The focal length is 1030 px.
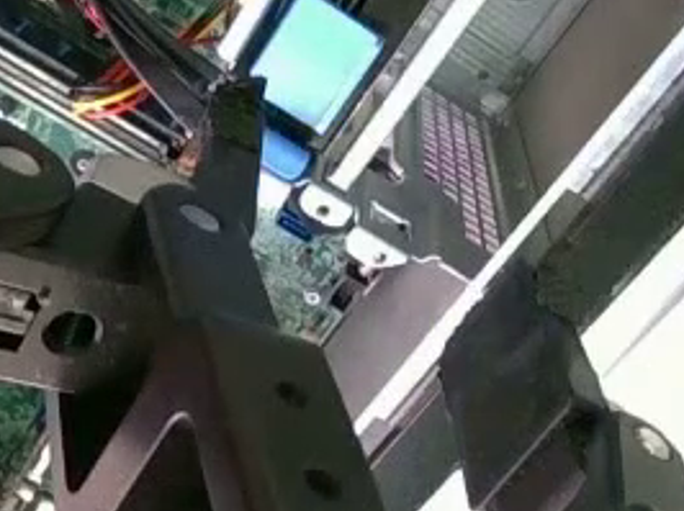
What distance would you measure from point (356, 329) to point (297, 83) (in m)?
0.178

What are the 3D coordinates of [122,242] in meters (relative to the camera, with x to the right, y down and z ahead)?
(-0.023, -0.001, 0.107)

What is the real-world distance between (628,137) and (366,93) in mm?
59

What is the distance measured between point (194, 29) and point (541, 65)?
133mm

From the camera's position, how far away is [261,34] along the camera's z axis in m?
0.236

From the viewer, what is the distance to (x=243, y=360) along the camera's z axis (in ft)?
0.286

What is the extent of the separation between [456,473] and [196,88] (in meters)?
0.137

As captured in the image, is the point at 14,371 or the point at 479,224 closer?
the point at 14,371

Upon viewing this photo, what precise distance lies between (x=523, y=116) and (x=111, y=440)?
287mm

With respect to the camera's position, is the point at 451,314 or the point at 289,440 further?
the point at 451,314

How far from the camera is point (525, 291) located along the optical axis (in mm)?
148

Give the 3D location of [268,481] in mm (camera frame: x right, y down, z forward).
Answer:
(-5, 17, 76)

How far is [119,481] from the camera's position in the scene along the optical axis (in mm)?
97

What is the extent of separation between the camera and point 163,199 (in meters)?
0.113

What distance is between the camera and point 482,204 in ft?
0.995

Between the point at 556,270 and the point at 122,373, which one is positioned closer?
the point at 122,373

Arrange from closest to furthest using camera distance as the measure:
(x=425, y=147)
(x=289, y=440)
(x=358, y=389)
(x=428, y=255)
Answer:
(x=289, y=440)
(x=428, y=255)
(x=425, y=147)
(x=358, y=389)

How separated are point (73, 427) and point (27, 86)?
0.277m

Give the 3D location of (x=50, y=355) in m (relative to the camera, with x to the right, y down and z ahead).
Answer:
(-0.031, 0.011, 0.107)

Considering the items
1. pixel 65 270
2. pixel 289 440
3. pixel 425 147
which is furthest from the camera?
pixel 425 147

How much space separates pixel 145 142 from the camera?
0.376 m

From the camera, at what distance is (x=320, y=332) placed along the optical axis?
42.4cm

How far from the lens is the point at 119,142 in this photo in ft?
1.264
